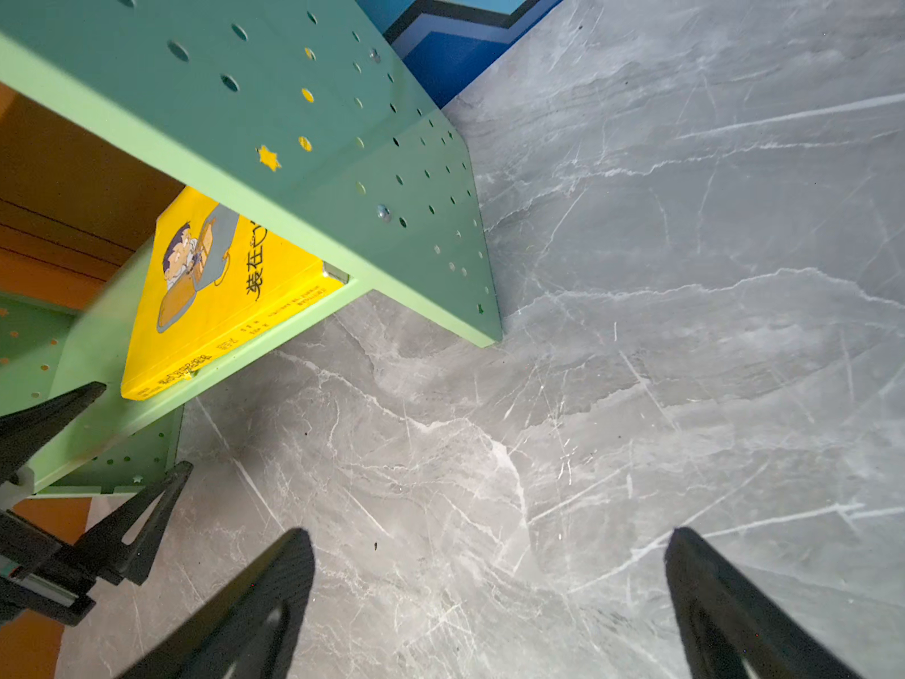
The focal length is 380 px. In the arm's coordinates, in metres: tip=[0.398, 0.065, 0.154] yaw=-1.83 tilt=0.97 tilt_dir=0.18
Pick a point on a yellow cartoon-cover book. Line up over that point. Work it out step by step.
Yellow cartoon-cover book: at (229, 279)
Spot straight below the gripper: (623, 515)
Offset right in the image ≈ -0.168 m
Offset up in the image ≈ 0.119 m
Image right, in the arm's axes = (cos(yaw), sin(yaw)) = (cos(-1.83), sin(-1.83)) = (-0.256, -0.967)
Image up, in the arm's axes = (-sin(yaw), cos(yaw)) = (0.967, -0.256)
Move = offset right * image right + offset up * image up = -0.168 * (-0.256, -0.967) + 0.119 * (0.967, -0.256) = (0.158, 0.132) m
Goal = tip + move = (0.398, 0.065) + (0.158, 0.132) = (0.556, 0.197) m
Length of the move = sqrt(0.158^2 + 0.132^2) = 0.206 m
Lined up already (within 0.02 m)? 0.206 >= 0.02, so no
